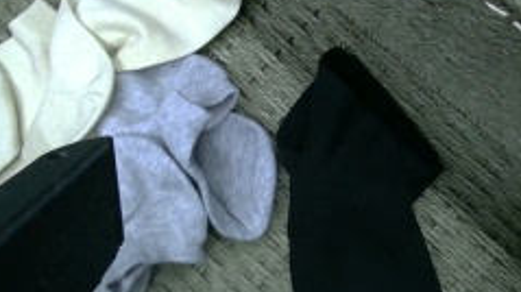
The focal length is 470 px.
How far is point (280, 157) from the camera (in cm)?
24.8
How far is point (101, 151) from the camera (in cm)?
8.3
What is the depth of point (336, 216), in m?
0.24
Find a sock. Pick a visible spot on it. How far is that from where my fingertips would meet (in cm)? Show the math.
Where the fingertips would meet: pixel (341, 160), depth: about 11.2 cm
Sock: pixel (182, 179), depth: about 22.5 cm
Forward = object depth - fingertip depth = 22.5 - 11.2 = 11.3 cm
Right of the fingertips: about -6.7 cm
Down from the fingertips: about 1.8 cm
Total distance = sqrt(forward^2 + right^2 + down^2) = sqrt(11.3^2 + (-6.7)^2 + 1.8^2) = 13.3 cm
